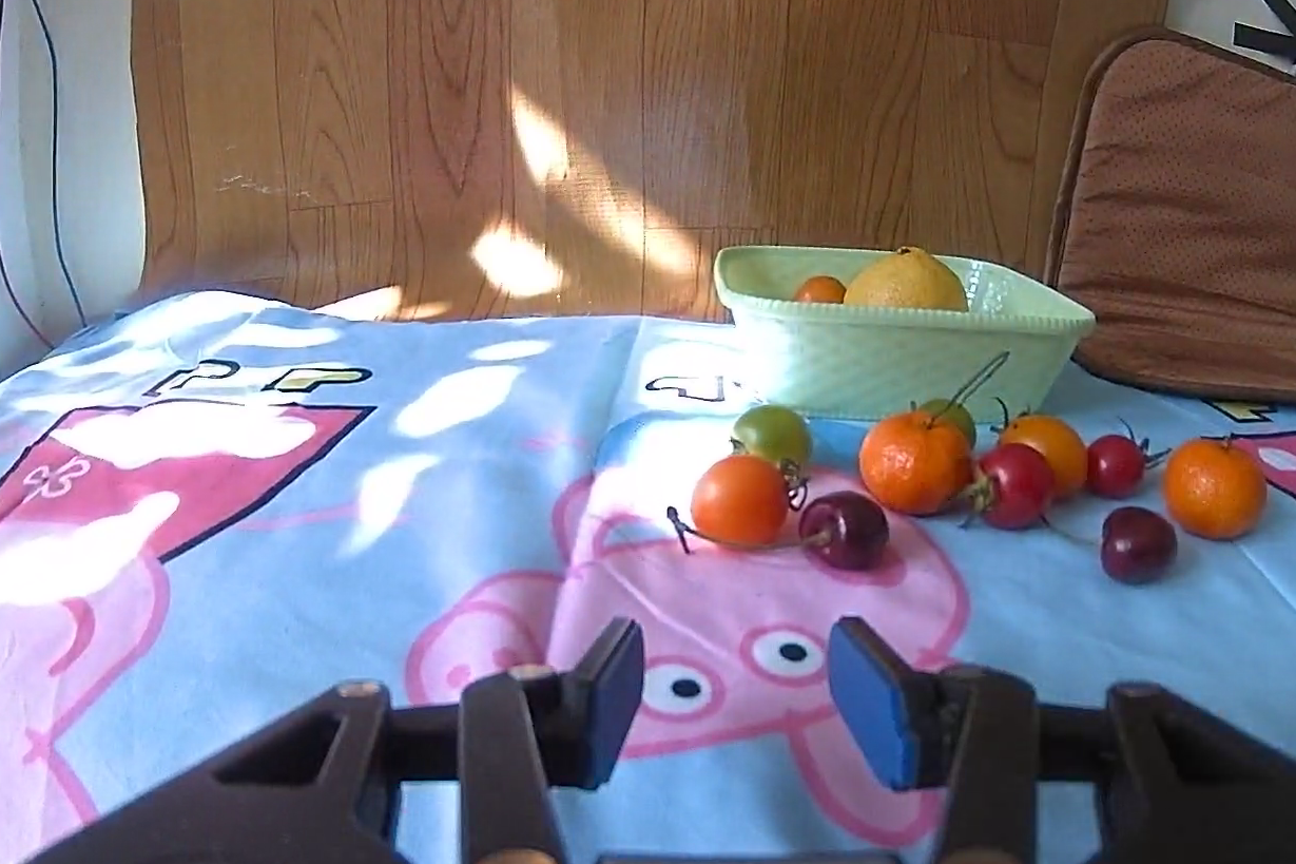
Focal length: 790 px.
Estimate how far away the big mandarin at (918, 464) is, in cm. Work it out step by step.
Actual size ≈ 3.7 cm
Opposite edges: (877, 423), (952, 498)
Size in the image = sqrt((952 - 877)^2 + (498 - 423)^2) = 106 px
Distance from the camera = focal length * actual size / size in the image = 790 * 3.7 / 106 = 27.6 cm
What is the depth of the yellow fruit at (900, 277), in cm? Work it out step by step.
Actual size ≈ 5.3 cm
Opposite edges: (858, 275), (959, 280)
Size in the image = sqrt((959 - 858)^2 + (280 - 275)^2) = 101 px
Distance from the camera = focal length * actual size / size in the image = 790 * 5.3 / 101 = 41.5 cm
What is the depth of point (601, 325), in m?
0.466
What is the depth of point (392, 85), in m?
0.458
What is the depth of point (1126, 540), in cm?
23.0
